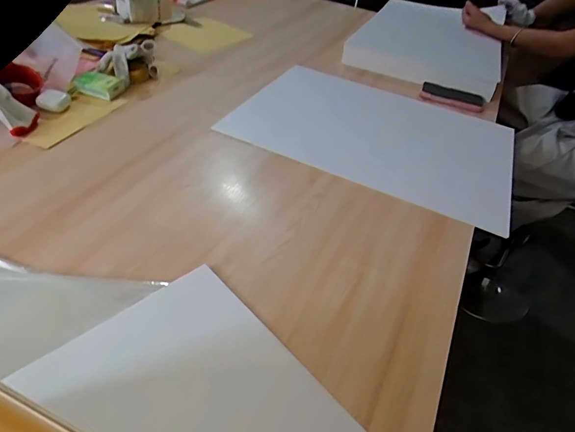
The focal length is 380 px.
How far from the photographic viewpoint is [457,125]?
0.969m

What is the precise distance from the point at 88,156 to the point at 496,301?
1517mm

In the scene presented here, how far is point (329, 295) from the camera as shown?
1.594ft

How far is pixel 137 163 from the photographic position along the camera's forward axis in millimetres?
634

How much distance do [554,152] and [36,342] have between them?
1164 mm

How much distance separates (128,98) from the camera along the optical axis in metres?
0.788

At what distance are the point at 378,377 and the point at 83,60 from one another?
898 mm

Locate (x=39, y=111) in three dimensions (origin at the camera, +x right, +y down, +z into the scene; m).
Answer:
(-0.460, -0.194, 0.702)

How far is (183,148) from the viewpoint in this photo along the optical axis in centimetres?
67.4

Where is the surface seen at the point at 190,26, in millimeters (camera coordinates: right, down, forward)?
(-309, -601, 1201)

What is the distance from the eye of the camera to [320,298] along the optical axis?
0.482m

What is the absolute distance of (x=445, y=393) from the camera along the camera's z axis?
1210mm

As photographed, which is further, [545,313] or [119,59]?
[545,313]

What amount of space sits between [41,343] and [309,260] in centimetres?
31.5

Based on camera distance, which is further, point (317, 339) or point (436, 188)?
point (436, 188)

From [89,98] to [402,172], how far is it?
89.3cm

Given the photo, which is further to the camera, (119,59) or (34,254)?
(119,59)

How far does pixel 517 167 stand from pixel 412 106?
0.322m

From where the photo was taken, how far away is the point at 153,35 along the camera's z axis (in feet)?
3.544

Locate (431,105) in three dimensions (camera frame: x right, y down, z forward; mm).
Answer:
(358, -276, 942)

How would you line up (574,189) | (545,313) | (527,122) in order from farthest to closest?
(545,313) > (527,122) > (574,189)

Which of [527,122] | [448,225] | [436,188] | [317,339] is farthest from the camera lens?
[527,122]

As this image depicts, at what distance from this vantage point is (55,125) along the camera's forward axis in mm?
686
